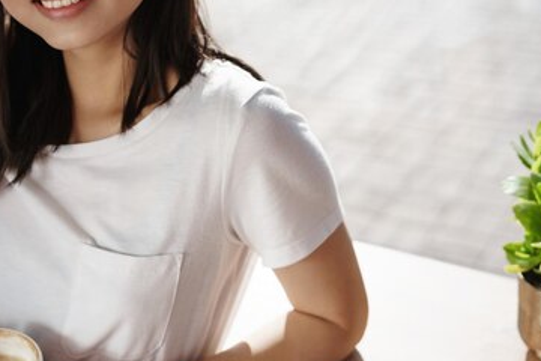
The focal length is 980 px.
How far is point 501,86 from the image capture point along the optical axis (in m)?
3.81

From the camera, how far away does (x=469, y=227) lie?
121 inches

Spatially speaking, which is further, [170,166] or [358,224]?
[358,224]

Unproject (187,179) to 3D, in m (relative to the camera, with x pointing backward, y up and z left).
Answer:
(-1.25, 0.00, 0.11)

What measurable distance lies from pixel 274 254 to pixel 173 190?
0.15 m

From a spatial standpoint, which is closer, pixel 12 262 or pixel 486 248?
pixel 12 262

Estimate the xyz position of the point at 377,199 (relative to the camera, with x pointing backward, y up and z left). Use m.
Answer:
(-3.22, -0.06, -0.35)

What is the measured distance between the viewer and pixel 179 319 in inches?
51.3

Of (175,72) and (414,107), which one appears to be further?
(414,107)

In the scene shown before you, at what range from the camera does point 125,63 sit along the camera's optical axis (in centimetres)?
133

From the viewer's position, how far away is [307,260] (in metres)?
1.25

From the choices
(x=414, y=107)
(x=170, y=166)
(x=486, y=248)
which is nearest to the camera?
(x=170, y=166)

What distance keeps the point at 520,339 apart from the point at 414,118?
2237mm

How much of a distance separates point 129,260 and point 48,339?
0.59ft

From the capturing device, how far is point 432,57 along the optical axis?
4.06 m

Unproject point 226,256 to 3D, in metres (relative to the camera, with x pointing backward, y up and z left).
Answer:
(-1.31, -0.10, 0.06)

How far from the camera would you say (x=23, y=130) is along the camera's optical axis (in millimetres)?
1365

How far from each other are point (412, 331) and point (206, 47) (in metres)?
0.52

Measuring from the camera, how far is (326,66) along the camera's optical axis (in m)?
4.08

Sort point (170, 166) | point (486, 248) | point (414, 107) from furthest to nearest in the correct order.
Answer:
point (414, 107) → point (486, 248) → point (170, 166)

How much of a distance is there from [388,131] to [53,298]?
238cm

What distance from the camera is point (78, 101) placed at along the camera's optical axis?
4.54 feet

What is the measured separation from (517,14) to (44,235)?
344cm
